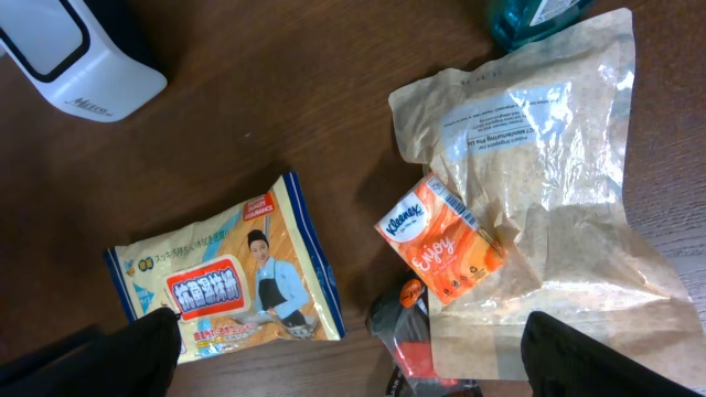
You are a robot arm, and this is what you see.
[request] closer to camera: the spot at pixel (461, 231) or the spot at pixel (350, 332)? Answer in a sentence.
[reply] That would be the spot at pixel (461, 231).
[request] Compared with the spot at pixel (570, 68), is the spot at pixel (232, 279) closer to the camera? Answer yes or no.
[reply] No.
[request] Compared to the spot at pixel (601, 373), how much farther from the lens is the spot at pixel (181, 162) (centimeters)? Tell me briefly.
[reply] About 27.5 centimetres.
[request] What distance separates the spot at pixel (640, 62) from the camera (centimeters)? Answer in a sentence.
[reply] I'd say 22.7 centimetres.
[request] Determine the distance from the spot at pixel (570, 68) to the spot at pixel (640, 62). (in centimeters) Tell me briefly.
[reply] approx 5.8 centimetres
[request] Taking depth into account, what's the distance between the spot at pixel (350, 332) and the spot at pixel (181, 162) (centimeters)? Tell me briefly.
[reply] Straight line: 22.2 centimetres.
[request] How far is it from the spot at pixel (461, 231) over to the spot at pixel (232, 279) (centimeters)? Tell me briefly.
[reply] ~18.8 centimetres
